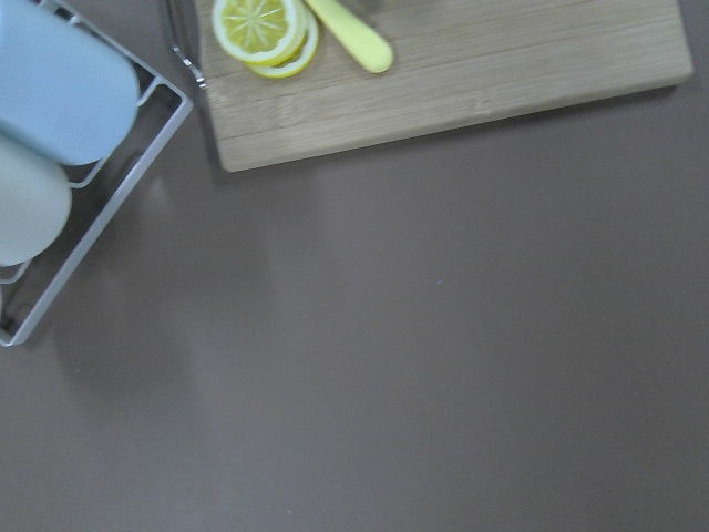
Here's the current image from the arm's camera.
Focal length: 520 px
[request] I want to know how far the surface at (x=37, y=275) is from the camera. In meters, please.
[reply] 0.386
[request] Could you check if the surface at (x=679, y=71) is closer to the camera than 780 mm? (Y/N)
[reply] Y
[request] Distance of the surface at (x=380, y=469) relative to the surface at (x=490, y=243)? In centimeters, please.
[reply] 18.1
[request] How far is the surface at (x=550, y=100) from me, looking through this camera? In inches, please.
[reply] 13.9
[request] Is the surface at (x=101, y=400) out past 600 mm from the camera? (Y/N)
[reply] N
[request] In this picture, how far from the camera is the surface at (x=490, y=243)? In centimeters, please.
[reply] 36.9
